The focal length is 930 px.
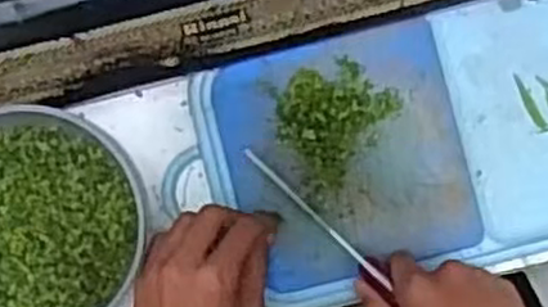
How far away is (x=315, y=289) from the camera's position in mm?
660

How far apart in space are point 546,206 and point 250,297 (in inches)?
9.13

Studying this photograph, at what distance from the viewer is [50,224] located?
25.14 inches

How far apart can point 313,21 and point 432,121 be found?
11.2 cm

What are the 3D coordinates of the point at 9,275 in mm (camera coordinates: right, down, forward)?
(-180, 84, 638)

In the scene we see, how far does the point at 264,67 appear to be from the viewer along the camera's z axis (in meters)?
0.674

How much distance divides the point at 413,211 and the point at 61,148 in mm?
249

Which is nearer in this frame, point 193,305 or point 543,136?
point 193,305

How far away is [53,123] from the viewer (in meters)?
0.649

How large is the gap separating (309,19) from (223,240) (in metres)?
0.161

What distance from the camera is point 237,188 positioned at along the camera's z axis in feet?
2.204

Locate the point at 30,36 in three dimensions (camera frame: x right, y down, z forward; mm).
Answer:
(-152, -73, 589)

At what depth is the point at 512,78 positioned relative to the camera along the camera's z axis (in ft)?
2.259

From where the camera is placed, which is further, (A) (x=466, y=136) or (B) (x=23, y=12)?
(A) (x=466, y=136)

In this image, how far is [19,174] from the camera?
0.640 metres

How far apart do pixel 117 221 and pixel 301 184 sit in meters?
0.131

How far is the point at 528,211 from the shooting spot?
67.7 centimetres

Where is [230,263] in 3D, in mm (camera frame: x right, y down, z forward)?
(-27, 69, 582)

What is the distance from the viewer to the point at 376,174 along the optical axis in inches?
26.09

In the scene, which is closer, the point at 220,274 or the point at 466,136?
the point at 220,274

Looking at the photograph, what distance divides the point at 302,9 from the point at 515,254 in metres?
0.237
